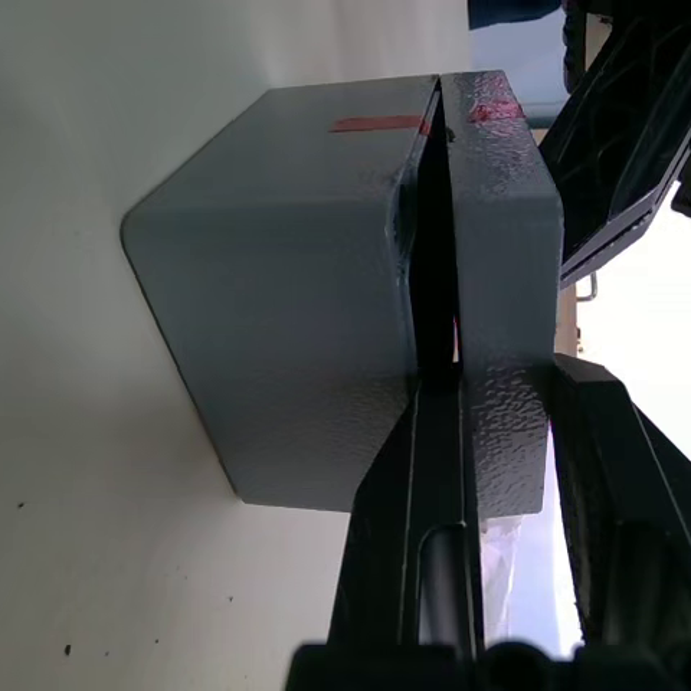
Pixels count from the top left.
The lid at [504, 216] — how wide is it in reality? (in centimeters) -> 1.5 centimeters.
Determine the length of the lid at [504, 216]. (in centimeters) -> 10.3 centimeters.
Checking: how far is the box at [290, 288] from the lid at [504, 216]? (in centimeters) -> 3.3 centimeters.
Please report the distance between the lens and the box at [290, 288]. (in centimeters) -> 8.4 centimeters.
